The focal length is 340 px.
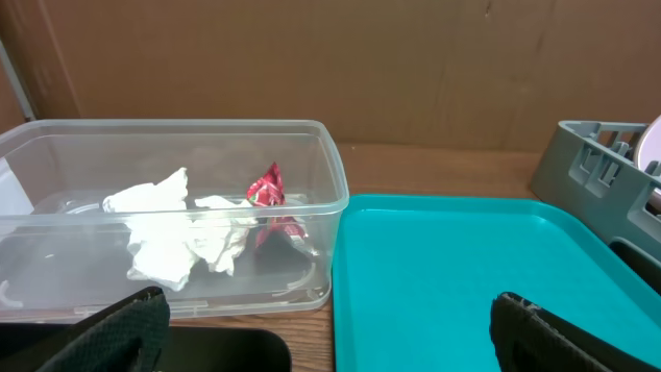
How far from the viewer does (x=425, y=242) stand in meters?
0.381

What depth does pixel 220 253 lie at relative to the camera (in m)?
0.274

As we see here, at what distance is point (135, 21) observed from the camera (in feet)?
1.756

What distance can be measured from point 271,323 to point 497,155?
0.509 meters

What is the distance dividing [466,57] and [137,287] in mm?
550

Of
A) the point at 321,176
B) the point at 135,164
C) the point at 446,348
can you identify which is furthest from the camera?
the point at 135,164

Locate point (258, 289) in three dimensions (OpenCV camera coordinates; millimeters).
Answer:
(-64, 92, 301)

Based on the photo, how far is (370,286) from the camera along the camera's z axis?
320mm

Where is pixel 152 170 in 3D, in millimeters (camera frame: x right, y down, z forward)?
(-209, -18, 398)

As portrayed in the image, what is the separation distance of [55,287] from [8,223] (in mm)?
70

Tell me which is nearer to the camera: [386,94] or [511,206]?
[511,206]

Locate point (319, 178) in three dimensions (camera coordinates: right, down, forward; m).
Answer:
(-0.012, -0.008, 0.369)

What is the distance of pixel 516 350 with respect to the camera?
0.274ft

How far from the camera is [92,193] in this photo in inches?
15.81

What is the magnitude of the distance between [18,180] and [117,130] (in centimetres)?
10.0

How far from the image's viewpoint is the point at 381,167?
543 mm

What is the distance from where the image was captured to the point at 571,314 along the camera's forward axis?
0.303 metres

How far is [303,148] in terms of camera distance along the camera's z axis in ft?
1.335

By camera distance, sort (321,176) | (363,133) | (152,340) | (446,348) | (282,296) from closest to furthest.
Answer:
(152,340), (446,348), (282,296), (321,176), (363,133)

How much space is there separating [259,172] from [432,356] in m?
0.273

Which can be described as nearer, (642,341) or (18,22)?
(642,341)

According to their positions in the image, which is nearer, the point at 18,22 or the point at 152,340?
the point at 152,340

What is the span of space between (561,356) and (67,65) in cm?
75.2
